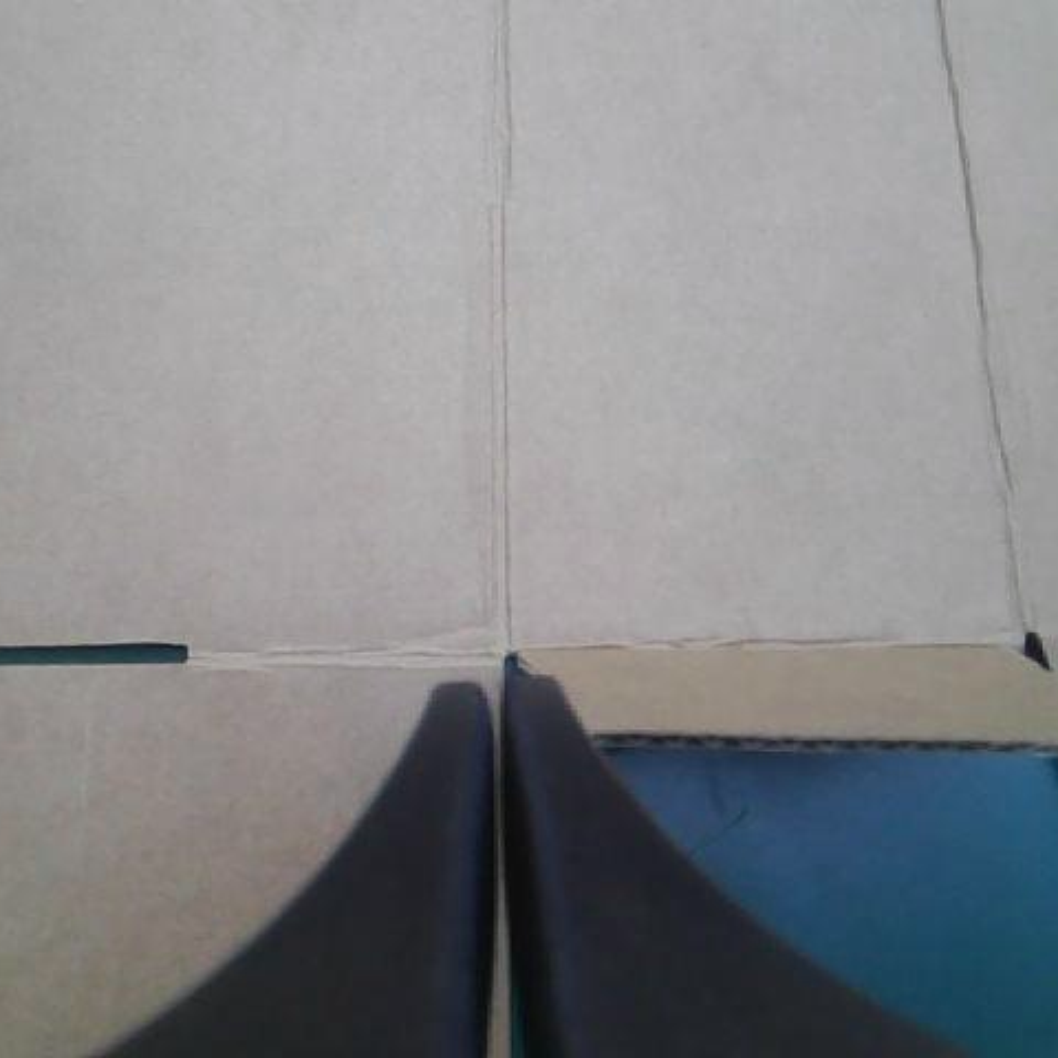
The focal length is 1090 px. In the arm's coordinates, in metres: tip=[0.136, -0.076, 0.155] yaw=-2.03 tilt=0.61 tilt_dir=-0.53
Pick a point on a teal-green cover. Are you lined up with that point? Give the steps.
Teal-green cover: pixel (891, 882)
Going straight down, the gripper lands at: (470, 757)
Offset right in the image ≈ 0.078 m
Offset up in the image ≈ -0.025 m
Image right, in the arm's axes = (cos(yaw), sin(yaw)) = (cos(-2.03), sin(-2.03)) = (-0.443, -0.896)
Image up, in the arm's axes = (-sin(yaw), cos(yaw)) = (0.896, -0.443)
Move = offset right × image right + offset up × image up = 0.078 × (-0.443, -0.896) + (-0.025) × (0.896, -0.443) = (-0.057, -0.059) m
Target = tip + move = (0.136, -0.076) + (-0.057, -0.059) = (0.079, -0.135) m
Length of the move = √((-0.057)² + (-0.059)²) = 0.082 m
Lined up (within 0.02 m)? 0.082 ≥ 0.02, so no
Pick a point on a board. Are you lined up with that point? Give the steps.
Board: pixel (228, 329)
Going straight down, the gripper lands at: (470, 757)
Offset right in the image ≈ -0.051 m
Offset up in the image ≈ 0.093 m
Image right, in the arm's axes = (cos(yaw), sin(yaw)) = (cos(-2.03), sin(-2.03)) = (-0.443, -0.896)
Image up, in the arm's axes = (-sin(yaw), cos(yaw)) = (0.896, -0.443)
Move = offset right × image right + offset up × image up = -0.051 × (-0.443, -0.896) + 0.093 × (0.896, -0.443) = (0.106, 0.004) m
Target = tip + move = (0.136, -0.076) + (0.106, 0.004) = (0.242, -0.072) m
Length of the move = √(0.106² + 0.004²) = 0.106 m
Lined up (within 0.02 m)? 0.106 ≥ 0.02, so no
